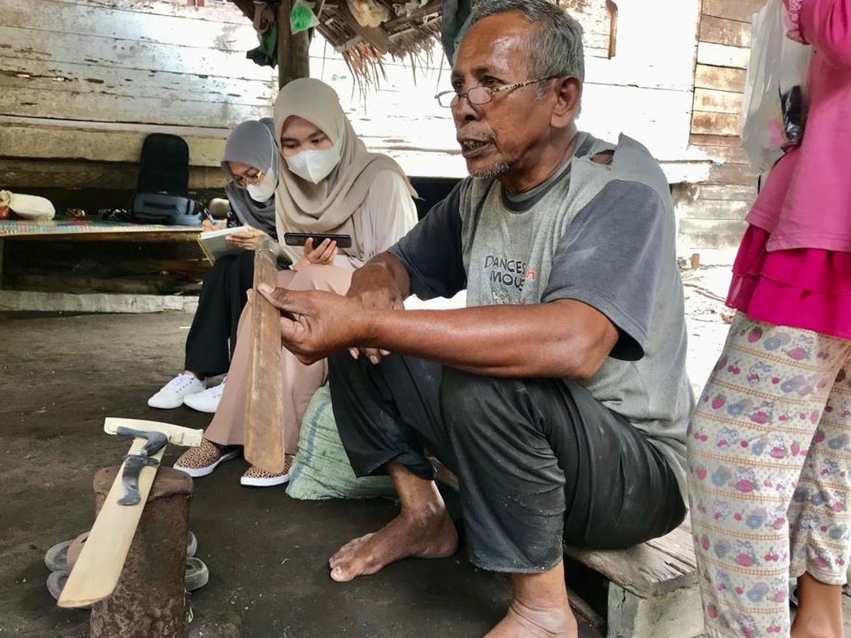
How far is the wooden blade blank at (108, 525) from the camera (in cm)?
121.6
